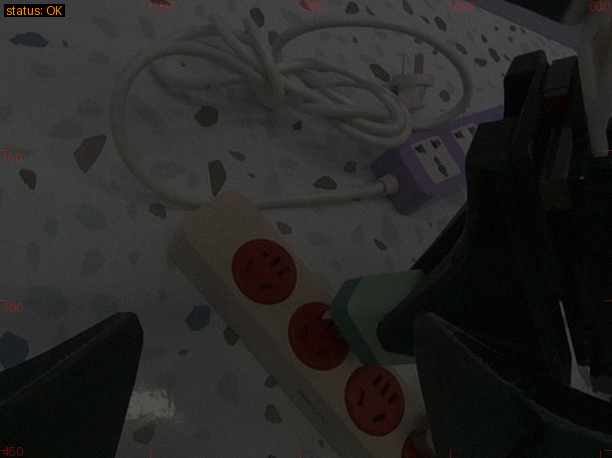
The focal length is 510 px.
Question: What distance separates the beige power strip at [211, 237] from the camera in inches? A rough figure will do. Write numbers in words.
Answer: Ten inches

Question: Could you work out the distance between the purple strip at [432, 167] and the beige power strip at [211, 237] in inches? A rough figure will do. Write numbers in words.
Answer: Seven inches

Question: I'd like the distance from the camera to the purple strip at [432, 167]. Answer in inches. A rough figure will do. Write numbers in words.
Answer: Fourteen inches

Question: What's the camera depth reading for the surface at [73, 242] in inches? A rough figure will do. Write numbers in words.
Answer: Ten inches

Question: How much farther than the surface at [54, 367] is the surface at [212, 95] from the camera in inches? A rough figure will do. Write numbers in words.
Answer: Ten inches

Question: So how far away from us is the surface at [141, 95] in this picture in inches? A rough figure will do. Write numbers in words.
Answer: Twelve inches

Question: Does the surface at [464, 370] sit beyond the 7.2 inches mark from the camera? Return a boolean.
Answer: False

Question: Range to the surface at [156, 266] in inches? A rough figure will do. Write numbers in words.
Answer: Eleven inches

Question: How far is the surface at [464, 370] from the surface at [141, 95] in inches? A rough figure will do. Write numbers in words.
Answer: Eleven inches

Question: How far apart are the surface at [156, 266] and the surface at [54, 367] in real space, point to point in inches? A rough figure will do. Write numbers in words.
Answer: Seven inches

